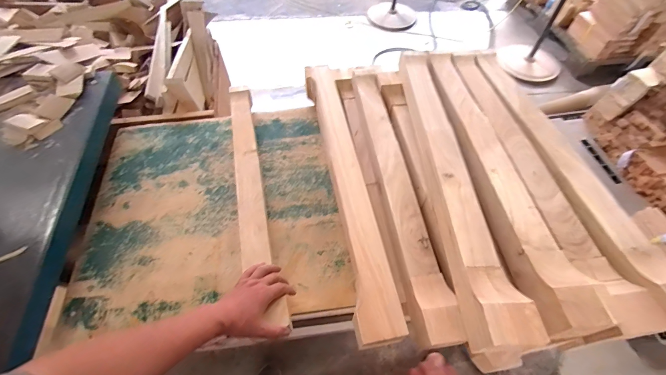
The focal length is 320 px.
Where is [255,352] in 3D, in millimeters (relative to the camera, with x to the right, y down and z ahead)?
(-321, 682, 1321)

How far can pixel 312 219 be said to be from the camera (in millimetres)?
816

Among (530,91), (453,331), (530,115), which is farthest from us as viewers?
(530,91)

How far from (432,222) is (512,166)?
0.192m

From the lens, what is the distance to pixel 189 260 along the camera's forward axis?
0.747 metres

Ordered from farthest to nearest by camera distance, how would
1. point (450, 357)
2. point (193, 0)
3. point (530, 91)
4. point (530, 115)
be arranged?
1. point (530, 91)
2. point (450, 357)
3. point (193, 0)
4. point (530, 115)

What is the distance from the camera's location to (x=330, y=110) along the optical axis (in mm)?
844

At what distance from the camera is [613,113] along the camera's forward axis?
1.797m

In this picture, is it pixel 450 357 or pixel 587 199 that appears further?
pixel 450 357

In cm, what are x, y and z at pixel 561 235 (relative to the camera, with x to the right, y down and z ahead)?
(40.2, 8.5, 56.4)

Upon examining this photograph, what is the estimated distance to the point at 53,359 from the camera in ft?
1.174

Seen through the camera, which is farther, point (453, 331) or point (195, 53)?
point (195, 53)

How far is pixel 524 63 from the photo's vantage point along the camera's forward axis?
2.360 m

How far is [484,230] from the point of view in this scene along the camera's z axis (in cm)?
56.1

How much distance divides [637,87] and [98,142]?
7.839 ft

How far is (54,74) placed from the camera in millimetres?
882

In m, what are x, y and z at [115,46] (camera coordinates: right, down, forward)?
(-0.834, -0.541, 1.226)

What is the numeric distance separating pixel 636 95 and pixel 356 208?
1913mm

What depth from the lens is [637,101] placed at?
1696mm

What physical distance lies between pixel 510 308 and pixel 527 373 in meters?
1.149

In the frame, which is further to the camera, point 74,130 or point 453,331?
point 74,130

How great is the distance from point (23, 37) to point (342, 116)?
3.417 ft

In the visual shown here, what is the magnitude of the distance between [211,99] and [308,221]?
0.835 m
